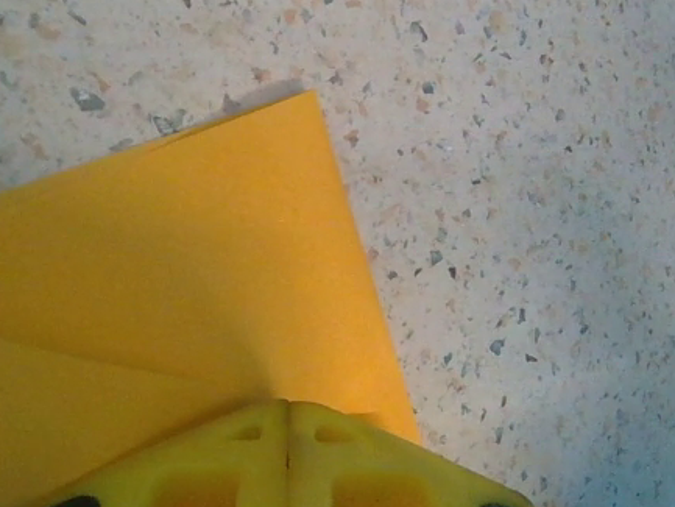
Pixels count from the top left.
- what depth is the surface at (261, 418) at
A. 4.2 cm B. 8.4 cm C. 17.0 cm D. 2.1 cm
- B
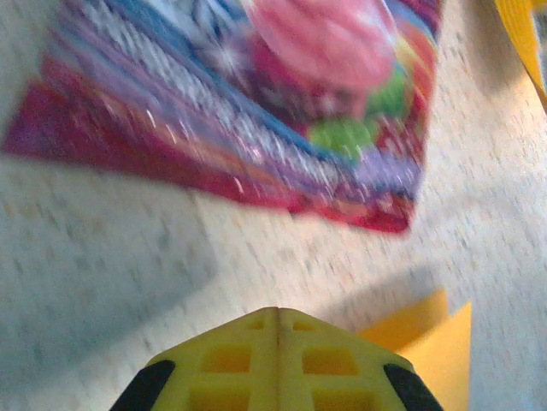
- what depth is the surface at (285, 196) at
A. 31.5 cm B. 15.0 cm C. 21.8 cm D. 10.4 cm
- D
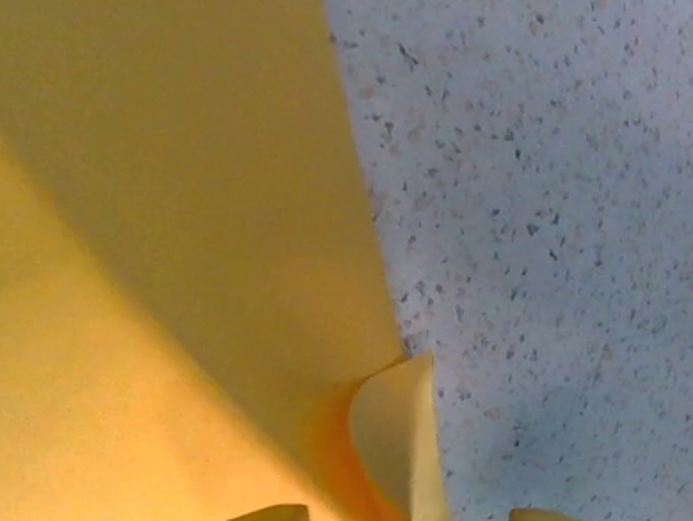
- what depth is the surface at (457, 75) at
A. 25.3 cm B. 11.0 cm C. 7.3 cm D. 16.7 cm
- D
